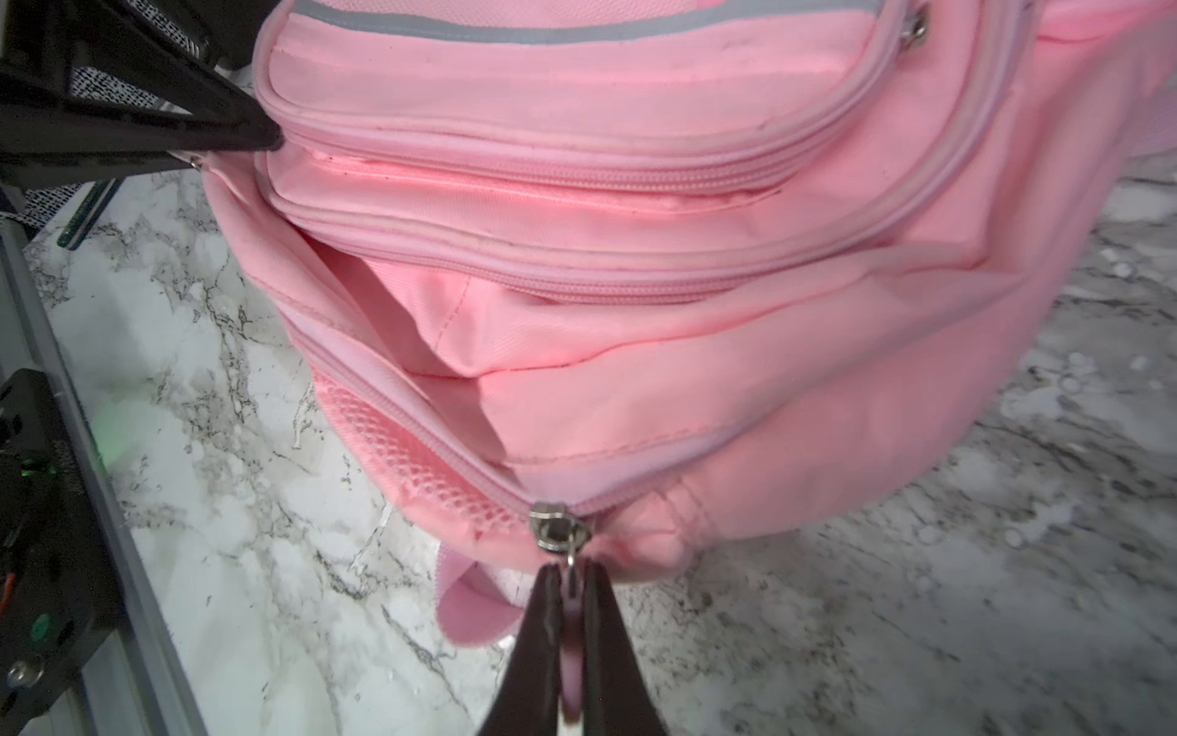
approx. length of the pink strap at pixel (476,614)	2.9 centimeters
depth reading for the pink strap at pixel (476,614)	13.4 centimeters
